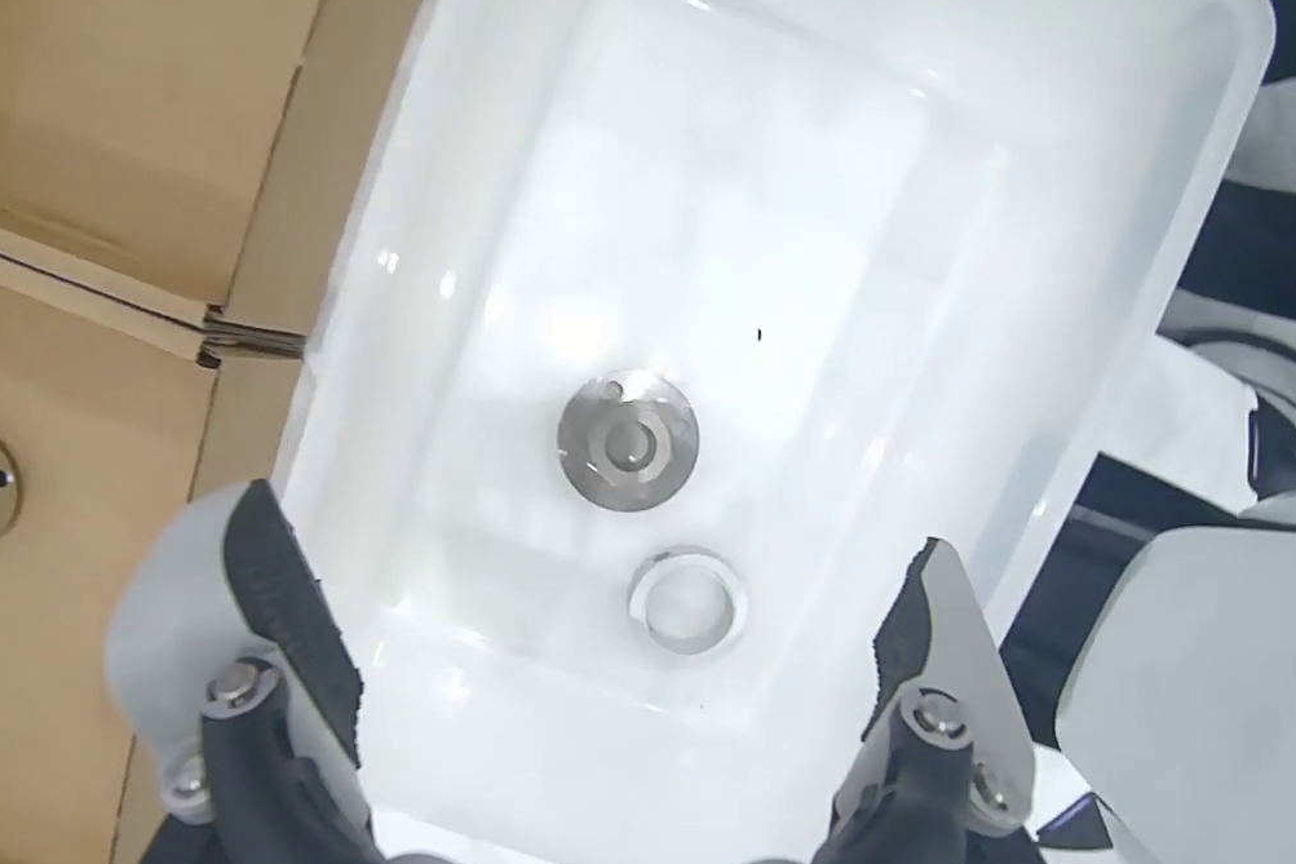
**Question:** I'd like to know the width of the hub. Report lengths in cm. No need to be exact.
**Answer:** Around 5 centimetres.

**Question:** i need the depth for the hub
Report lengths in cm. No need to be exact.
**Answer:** Around 23 centimetres.

